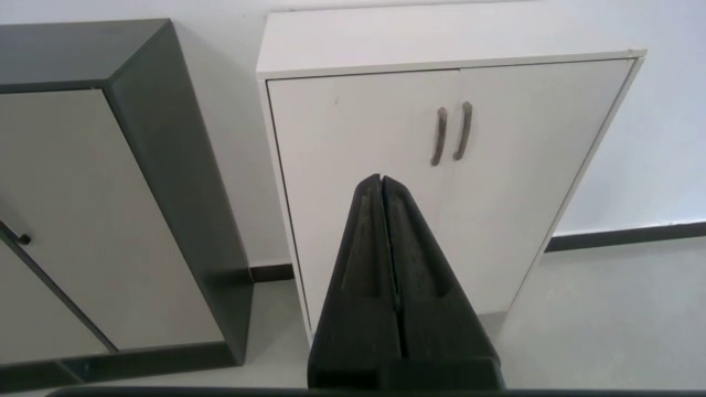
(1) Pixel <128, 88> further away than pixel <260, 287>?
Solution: No.
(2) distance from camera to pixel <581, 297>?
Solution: Around 107.4 centimetres.
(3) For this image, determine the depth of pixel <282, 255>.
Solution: Around 107.0 centimetres.
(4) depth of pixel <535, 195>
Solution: Around 62.6 centimetres.
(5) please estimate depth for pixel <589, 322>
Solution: Around 102.3 centimetres.
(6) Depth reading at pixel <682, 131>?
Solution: Around 95.8 centimetres.
